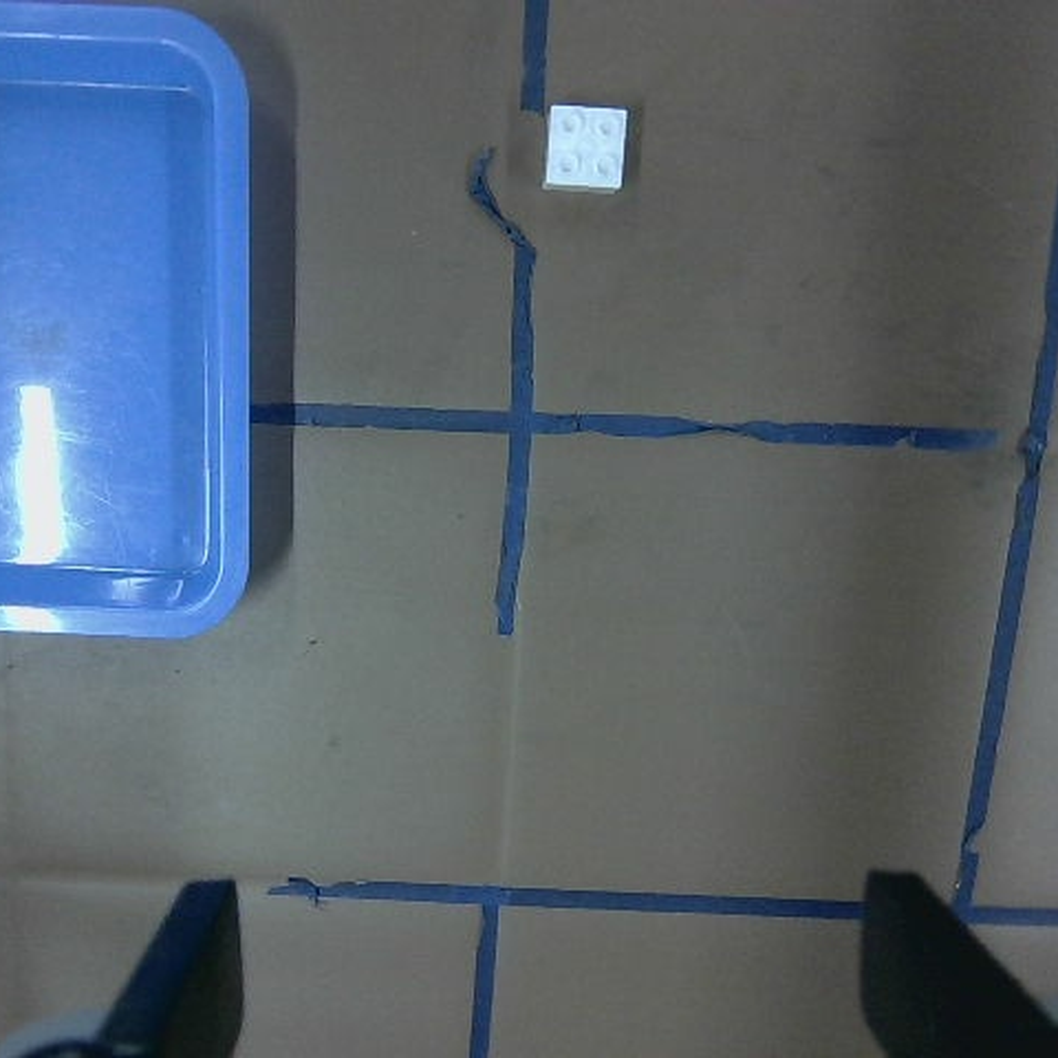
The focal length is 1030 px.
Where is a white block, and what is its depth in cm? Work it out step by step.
Pixel: (585, 133)
Endpoints: (582, 191), (588, 107)
Span in pixels = sqrt((588 - 582)^2 + (191 - 107)^2) = 84 px
Physical span: about 3.4 cm
Depth = focal length * physical span / span in pixels = 1030 * 3.4 / 84 = 41.7 cm
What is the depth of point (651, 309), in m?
0.461
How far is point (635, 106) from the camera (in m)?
0.443
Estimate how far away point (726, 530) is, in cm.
48.3
